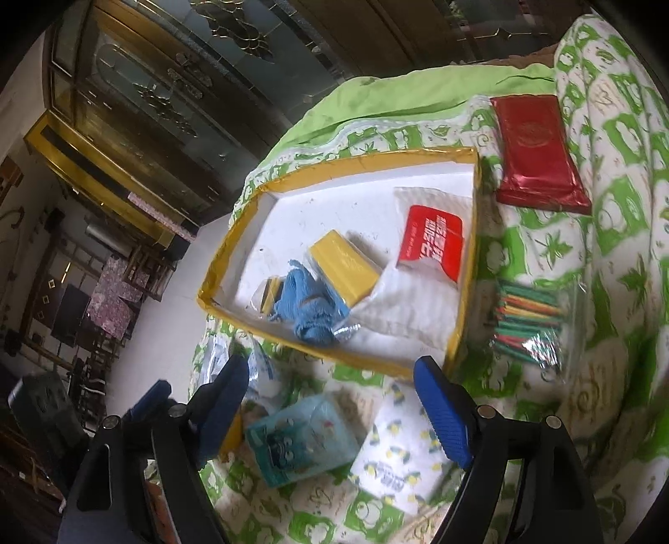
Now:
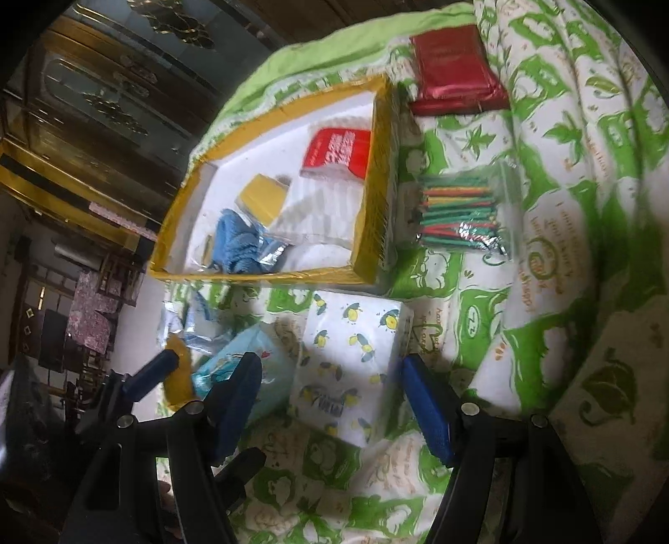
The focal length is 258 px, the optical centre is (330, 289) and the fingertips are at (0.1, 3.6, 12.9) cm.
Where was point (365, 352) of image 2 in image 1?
[434, 446]
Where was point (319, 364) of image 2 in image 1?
[389, 447]
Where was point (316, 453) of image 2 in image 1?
[362, 510]
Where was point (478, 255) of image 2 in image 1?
[538, 370]
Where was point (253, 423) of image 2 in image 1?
[303, 479]
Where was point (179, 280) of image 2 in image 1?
[235, 322]
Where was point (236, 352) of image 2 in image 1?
[298, 418]
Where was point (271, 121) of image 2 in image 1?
[345, 168]
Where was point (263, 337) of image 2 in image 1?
[327, 408]
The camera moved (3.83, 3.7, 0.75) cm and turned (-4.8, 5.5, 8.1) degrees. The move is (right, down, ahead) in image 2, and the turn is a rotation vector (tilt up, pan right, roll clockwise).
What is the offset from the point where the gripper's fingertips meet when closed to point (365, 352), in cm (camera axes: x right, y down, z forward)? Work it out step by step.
In image 1: (434, 446)
Lens distortion: too large to triangulate
Depth ~ 11.5 cm
Right of the camera = (x - centre x) * depth / focal length = (365 - 330) * 11.5 / 258 = 1.6 cm
Down from the camera = (y - centre y) * depth / focal length = (352 - 289) * 11.5 / 258 = 2.8 cm
Offset = (right, down, depth) - fingertips = (1.6, 2.8, 11.5) - (0.1, 3.6, 12.9) = (1.5, -0.8, -1.4) cm
Between the fingers? maybe
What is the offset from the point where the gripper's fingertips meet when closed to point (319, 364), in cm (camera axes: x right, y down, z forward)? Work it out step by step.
In image 1: (389, 447)
Lens distortion: too large to triangulate
Depth ~ 12.8 cm
Right of the camera = (x - centre x) * depth / focal length = (319 - 330) * 12.8 / 258 = -0.5 cm
Down from the camera = (y - centre y) * depth / focal length = (364 - 289) * 12.8 / 258 = 3.7 cm
Offset = (right, down, depth) - fingertips = (-0.5, 3.7, 12.8) - (0.1, 3.6, 12.9) = (-0.6, 0.1, -0.1) cm
Between the fingers? yes
